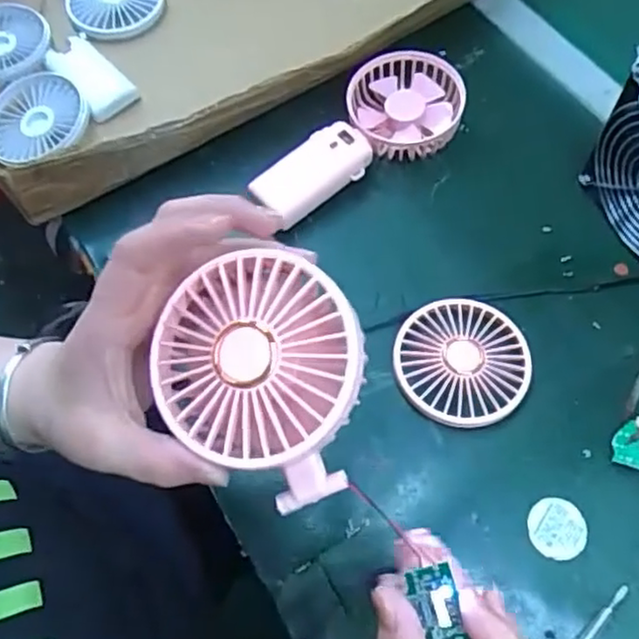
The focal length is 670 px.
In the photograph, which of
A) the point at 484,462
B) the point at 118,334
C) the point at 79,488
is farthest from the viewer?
the point at 484,462

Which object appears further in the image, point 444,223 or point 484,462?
point 444,223

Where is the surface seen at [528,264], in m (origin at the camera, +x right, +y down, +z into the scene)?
(0.152, -0.040, 0.492)

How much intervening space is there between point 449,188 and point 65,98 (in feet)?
1.031

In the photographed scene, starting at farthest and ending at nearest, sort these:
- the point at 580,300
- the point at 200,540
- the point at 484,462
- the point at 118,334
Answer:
the point at 200,540, the point at 580,300, the point at 484,462, the point at 118,334

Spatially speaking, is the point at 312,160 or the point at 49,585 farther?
the point at 312,160

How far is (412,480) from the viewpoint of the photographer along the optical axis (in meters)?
0.421

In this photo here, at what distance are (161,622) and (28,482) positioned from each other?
0.164m

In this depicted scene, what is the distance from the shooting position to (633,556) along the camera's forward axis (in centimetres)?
40.2

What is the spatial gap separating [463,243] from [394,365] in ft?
0.369

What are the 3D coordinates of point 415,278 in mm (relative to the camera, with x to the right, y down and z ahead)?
(68, -30, 481)

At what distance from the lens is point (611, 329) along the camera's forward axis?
46.3 centimetres

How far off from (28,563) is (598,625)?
30.3 cm

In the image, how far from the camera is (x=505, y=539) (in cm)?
40.6

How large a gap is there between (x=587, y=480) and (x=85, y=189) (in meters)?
0.396

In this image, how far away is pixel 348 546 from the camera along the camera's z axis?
0.410m

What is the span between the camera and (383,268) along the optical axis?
479 millimetres

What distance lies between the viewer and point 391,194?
51.1 centimetres

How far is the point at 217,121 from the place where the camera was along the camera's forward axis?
0.502 metres

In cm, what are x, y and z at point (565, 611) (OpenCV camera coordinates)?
(13.9, 16.5, 39.0)

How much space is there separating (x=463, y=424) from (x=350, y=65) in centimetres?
30.1

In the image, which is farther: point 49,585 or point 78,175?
point 78,175

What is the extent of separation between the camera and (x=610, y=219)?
480 mm
